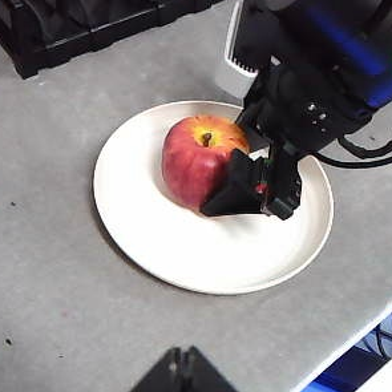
Q: Is it more than 40 centimetres from the camera to pixel (13, 40)? Yes or no?
A: yes
Q: Depth estimate for the apple at (193, 155), please.
A: 47.3 centimetres
Q: How far is the plate at (200, 259) from me, looking through this camera?
A: 47.5 centimetres
Q: How far apart, point to point, are the plate at (200, 259) and the apple at (193, 155)?
A: 8.2 centimetres
Q: Taking 90 centimetres as the threshold, is pixel (274, 60) beyond it from the camera? Yes or no?
A: no
Q: How do pixel (350, 3) and pixel (375, 144) compare, which is closer to the camera?
A: pixel (350, 3)
Q: Distance from camera: which is greater, pixel (267, 43) or pixel (11, 152)?
A: pixel (11, 152)
Q: Pixel (203, 173) to pixel (274, 60), how far?
A: 9.8 centimetres
